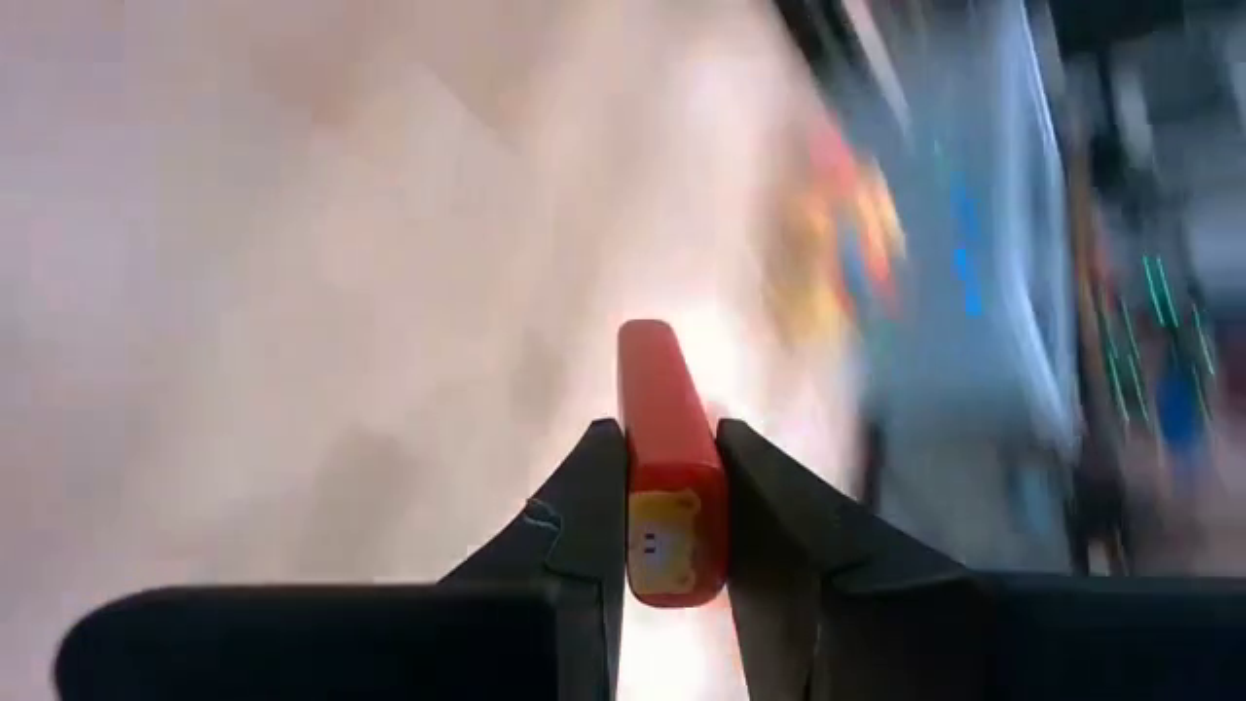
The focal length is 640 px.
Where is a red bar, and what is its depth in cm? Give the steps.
Location: (662, 458)
Edges: (629, 465), (721, 460)
Span in the image = √((721 − 629)² + (465 − 460)²) = 92 px
Real span ≈ 1.3 cm
Depth = focal length × real span / span in the image = 640 × 1.3 / 92 = 9.0 cm
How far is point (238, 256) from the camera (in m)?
0.18
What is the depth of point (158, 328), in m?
0.17
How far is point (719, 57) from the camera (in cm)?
40.9
